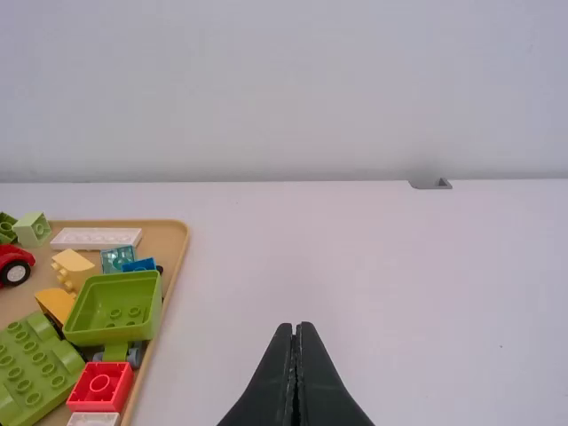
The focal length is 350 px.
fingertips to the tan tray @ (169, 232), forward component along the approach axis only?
Around 0.316 m forward.
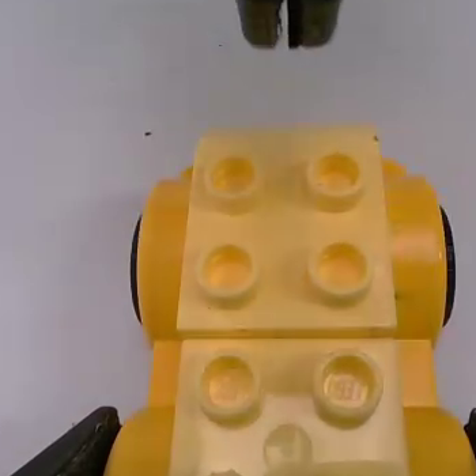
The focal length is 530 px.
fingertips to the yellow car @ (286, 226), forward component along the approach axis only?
Around 0.007 m forward.
